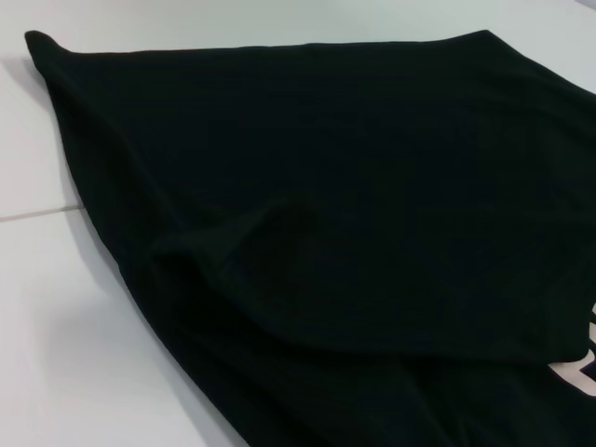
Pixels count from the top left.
Comparing the point at (580, 278) with the point at (89, 346), the object at greater depth is the point at (580, 278).
The point at (332, 162) appears at a camera distance of 39.1 centimetres.
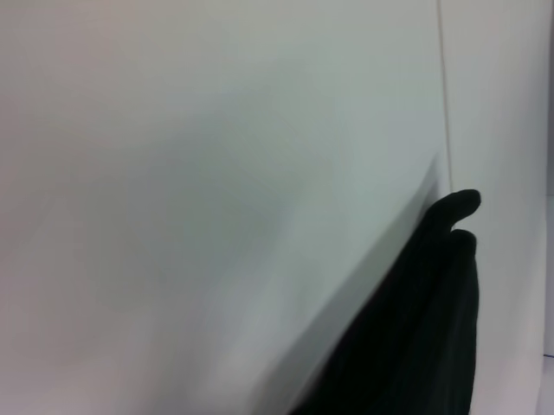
Comparing the point at (349, 353) with the point at (504, 65), the object at greater depth is the point at (504, 65).
The point at (74, 127) appears at a camera distance of 10.8 centimetres.
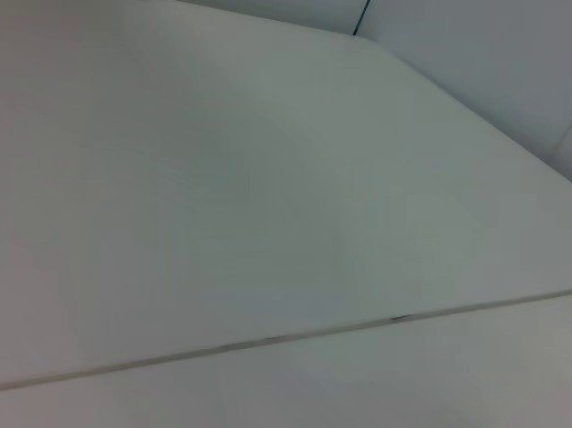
Comparing the point at (489, 10) with the point at (185, 336), the object at greater depth is the point at (489, 10).
The point at (485, 404) appears at a camera distance of 42.5 centimetres.
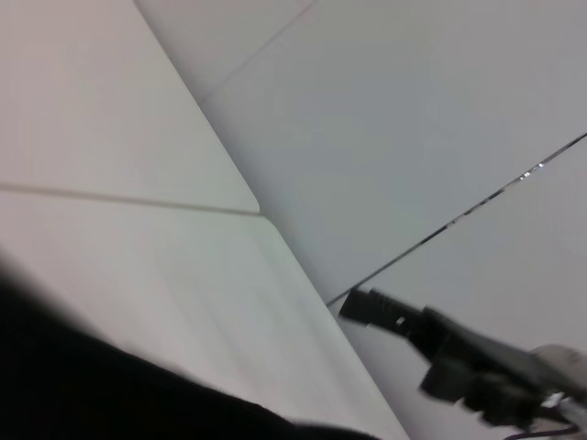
Comparing the point at (489, 157) with the point at (32, 199), the object at greater depth is the point at (489, 157).
The point at (306, 153) appears at a camera distance of 83.2 centimetres.
